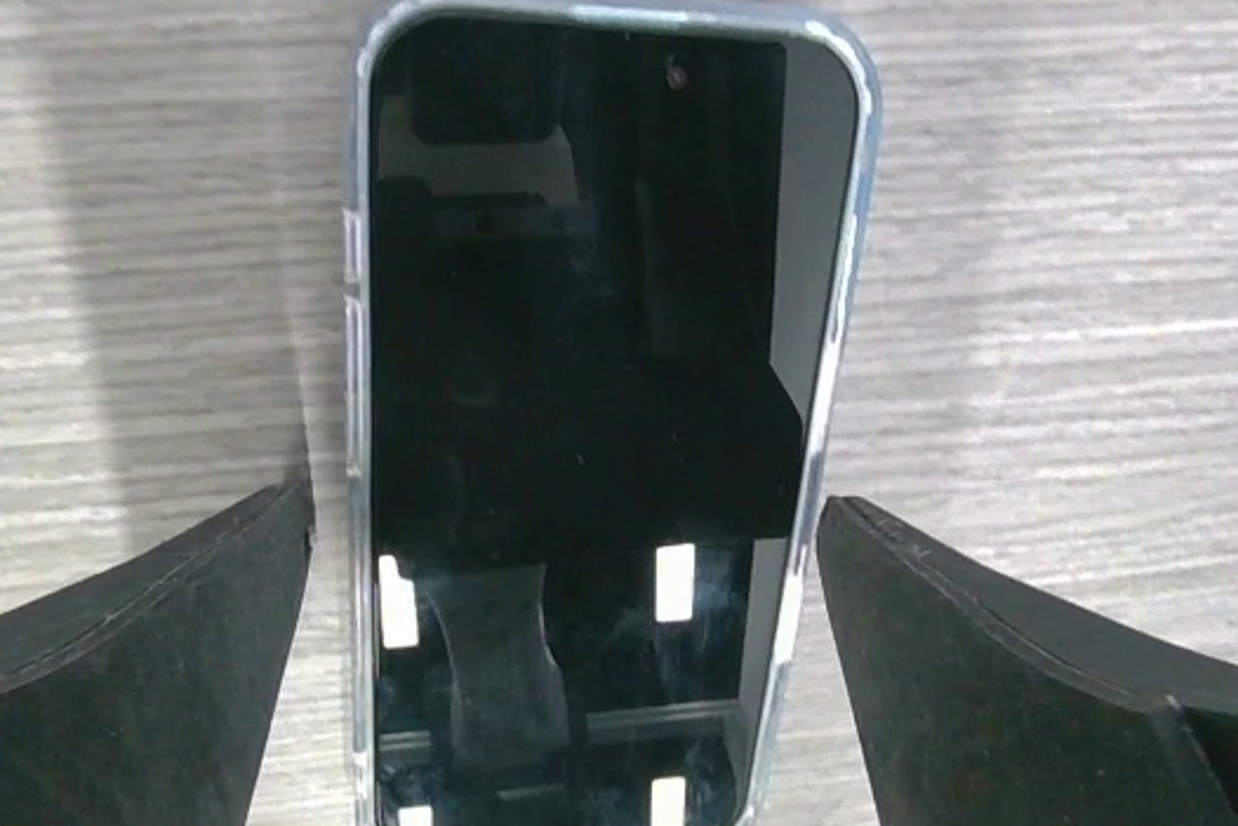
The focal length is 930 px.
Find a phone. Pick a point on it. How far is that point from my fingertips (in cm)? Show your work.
Where the fingertips would meet: at (558, 515), depth ≈ 14.9 cm
Phone: at (610, 191), depth ≈ 13.3 cm
Ahead = object depth − fingertip depth = 13.3 − 14.9 = -1.6 cm
Right of the fingertips ≈ 0.8 cm
Down from the fingertips ≈ -4.8 cm
Distance = √(ahead² + right² + down²) = √((-1.6)² + 0.8² + (-4.8)²) = 5.1 cm
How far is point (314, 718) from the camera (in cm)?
16.6
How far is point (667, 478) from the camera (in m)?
0.150
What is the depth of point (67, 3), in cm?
12.4
